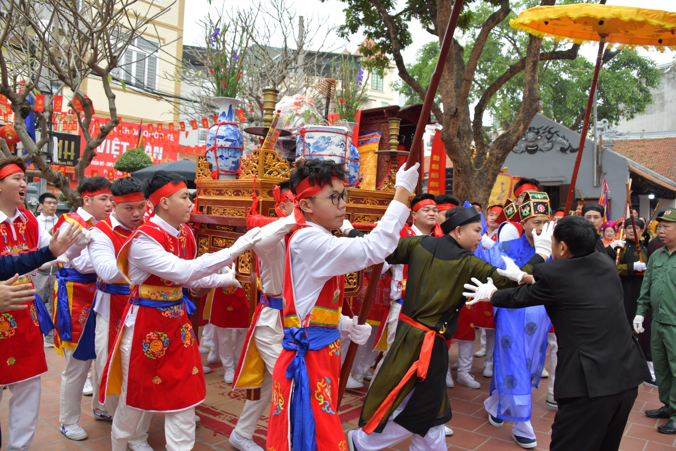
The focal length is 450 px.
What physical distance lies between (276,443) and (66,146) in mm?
12761

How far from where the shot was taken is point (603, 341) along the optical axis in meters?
2.49

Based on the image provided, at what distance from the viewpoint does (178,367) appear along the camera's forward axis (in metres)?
2.83

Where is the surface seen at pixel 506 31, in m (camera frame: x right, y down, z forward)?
(6.55, -7.55, 17.45)

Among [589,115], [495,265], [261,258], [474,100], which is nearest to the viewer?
[261,258]

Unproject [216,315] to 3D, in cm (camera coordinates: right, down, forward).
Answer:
(-129, 96, 480)

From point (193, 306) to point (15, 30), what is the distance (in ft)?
12.2

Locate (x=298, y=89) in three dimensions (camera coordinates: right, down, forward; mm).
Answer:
(-1138, -3864, 12805)

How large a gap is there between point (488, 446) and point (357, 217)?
2213 mm

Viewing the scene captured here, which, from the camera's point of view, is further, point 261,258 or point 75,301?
point 75,301

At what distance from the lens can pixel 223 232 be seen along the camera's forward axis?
4.24 meters

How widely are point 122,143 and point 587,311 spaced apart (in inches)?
641

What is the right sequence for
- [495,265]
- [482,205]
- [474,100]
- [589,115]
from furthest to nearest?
[474,100] > [482,205] > [495,265] > [589,115]

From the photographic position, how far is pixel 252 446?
3.19 metres

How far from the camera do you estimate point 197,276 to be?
106 inches

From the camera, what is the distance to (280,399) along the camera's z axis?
2281mm

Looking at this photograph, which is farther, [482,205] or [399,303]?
[482,205]

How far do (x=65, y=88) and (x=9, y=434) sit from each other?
14366mm

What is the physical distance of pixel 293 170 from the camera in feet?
8.34

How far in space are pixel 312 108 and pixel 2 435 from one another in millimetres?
3781

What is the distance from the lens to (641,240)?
261 inches

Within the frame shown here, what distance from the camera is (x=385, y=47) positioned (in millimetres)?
10078

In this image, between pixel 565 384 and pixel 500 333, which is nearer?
pixel 565 384
